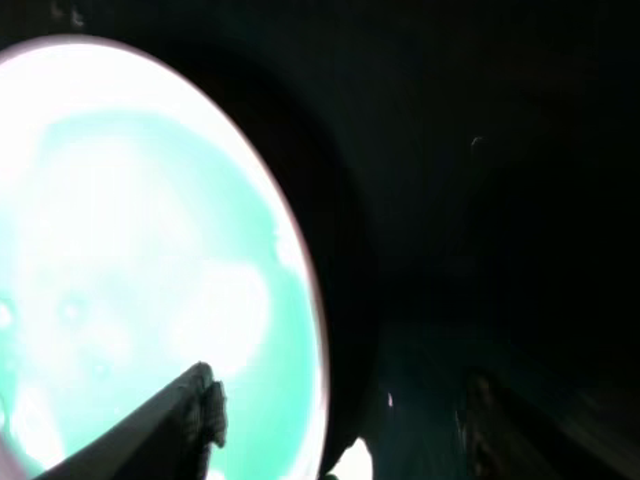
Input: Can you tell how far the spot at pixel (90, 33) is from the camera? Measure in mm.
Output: Close to 156 mm.
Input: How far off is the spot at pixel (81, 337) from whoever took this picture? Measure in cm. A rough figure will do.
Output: Looks like 17 cm.
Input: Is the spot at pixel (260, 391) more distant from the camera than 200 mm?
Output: no
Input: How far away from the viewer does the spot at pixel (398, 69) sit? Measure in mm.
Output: 117 mm or so.
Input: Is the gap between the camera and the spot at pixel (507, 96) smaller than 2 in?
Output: no
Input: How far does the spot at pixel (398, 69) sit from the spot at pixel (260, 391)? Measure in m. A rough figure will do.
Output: It's about 0.10 m.
